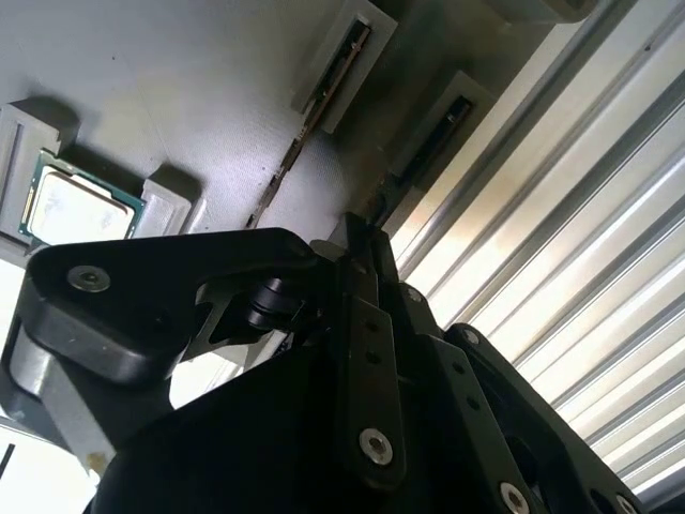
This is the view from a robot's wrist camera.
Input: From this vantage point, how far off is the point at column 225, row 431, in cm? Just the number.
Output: 6.4
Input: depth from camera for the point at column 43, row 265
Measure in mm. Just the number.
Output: 71
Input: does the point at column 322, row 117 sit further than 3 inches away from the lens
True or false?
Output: True
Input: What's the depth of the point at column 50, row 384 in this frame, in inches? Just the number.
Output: 2.7
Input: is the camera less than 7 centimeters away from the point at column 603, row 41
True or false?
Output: False
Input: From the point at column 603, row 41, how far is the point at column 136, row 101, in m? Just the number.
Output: 0.157
